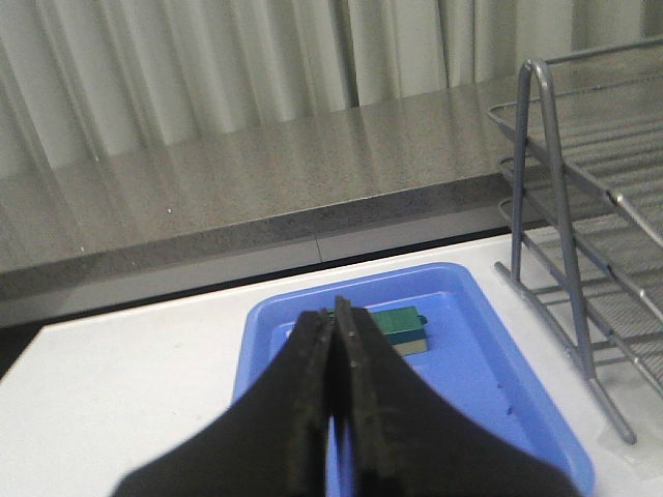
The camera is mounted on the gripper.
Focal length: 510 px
Which one is more in the foreground, the point at (59, 304) or the blue tray at pixel (487, 373)?
the blue tray at pixel (487, 373)

Estimate the distance from the camera to the point at (563, 197).
39.3 centimeters

Compute the depth of the point at (373, 95) in camera coordinates.
128.1 centimeters

What's the camera depth reading for the point at (89, 405)?
55.2 centimeters

